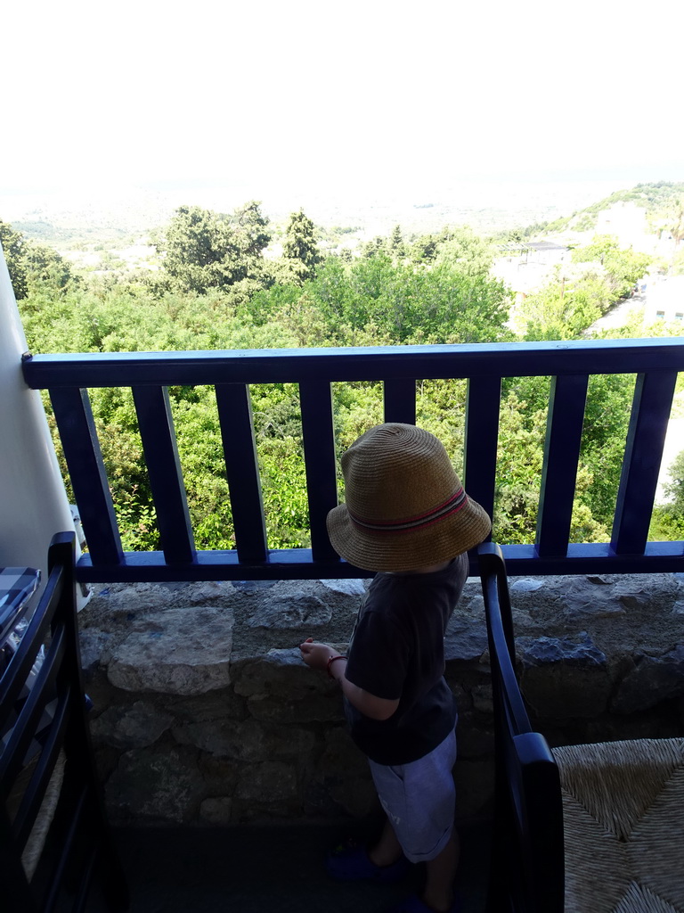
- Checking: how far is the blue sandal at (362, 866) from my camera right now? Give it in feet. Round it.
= 6
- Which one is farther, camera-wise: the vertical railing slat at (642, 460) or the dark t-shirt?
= vertical railing slat
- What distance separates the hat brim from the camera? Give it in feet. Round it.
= 5
